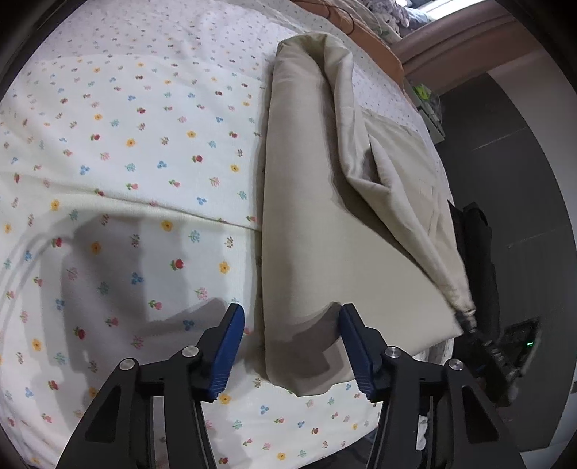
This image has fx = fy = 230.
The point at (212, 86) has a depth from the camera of 0.178 m.
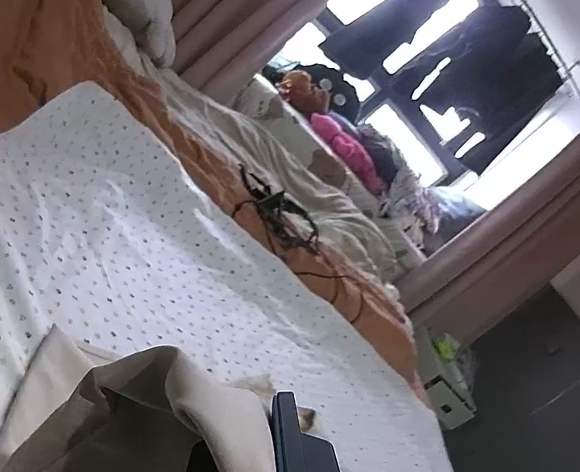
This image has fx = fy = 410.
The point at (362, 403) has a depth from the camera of 0.829 m.
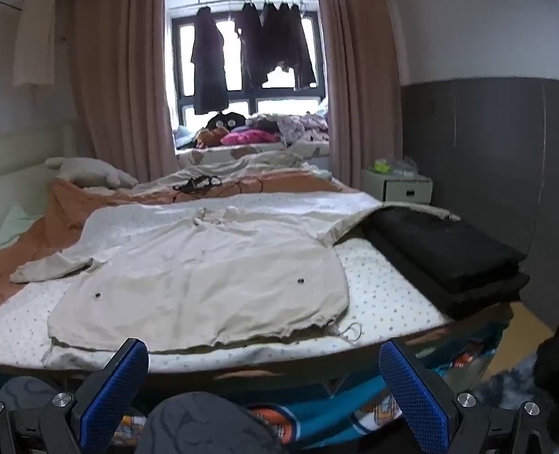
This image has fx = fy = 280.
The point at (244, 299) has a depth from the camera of 0.460 m.
